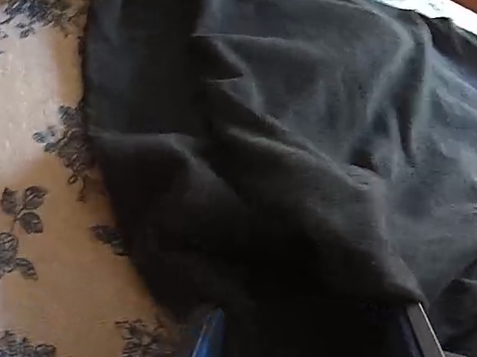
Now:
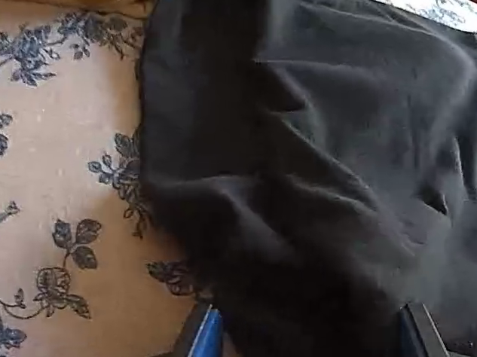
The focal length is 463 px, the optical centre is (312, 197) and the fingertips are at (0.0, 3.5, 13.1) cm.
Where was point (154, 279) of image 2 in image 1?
[99, 241]
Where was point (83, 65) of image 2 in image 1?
[28, 43]
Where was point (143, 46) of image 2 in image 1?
[86, 24]
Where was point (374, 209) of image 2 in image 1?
[315, 174]
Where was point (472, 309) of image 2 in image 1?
[412, 265]
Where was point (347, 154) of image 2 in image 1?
[285, 123]
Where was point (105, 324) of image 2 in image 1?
[52, 285]
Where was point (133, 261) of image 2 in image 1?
[77, 225]
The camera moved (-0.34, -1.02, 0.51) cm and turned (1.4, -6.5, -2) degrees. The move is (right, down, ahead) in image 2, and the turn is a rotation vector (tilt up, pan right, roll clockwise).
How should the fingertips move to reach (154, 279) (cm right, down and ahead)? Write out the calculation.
Same point in image 1: (99, 241)
Lens distortion: noticeable, but triangulation still works here
With the camera's turn undone = (99, 241) rotated by (-1.4, 6.5, 2) degrees = (158, 244)
Shift in y = 244 − 279 = -35 px
Pixels from centre = 244 − 197 = 47 px
Depth = (focal length × move down − pixels from centre × move ahead) / shift = (463 × (-1.02) − 47 × 0.51) / (-35) = (-472.26 − 23.97) / (-35) = -496.23 / (-35) = 14.2 cm
Right of the camera ≈ -5.1 cm
Down from the camera ≈ 2.7 cm
From the fingertips = (right, down, depth) − fingertips = (-5.1, 2.7, 14.2) − (0.0, 3.5, 13.1) = (-5.1, -0.8, 1.1) cm
Would the fingertips close on that exact spot? no
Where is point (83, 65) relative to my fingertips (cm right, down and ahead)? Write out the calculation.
Same point in image 1: (28, 43)
Lens distortion: too large to triangulate
Depth ≈ 17.7 cm
Right of the camera ≈ -9.9 cm
Down from the camera ≈ -5.7 cm
From the fingertips = (right, down, depth) − fingertips = (-9.9, -5.7, 17.7) − (0.0, 3.5, 13.1) = (-9.9, -9.2, 4.6) cm
Would the fingertips close on that exact spot? no
